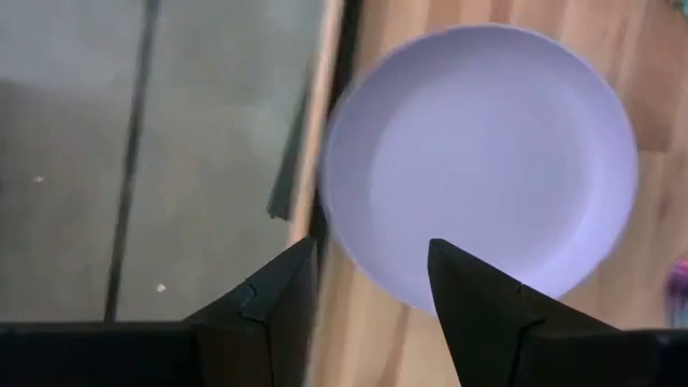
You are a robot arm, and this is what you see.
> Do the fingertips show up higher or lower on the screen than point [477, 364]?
Higher.
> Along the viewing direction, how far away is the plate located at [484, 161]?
Approximately 0.321 metres.
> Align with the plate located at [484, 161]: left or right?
Right.
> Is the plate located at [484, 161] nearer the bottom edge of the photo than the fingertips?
No.
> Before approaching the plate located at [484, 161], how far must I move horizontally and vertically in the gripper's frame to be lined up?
0.116 metres right, 0.024 metres down.
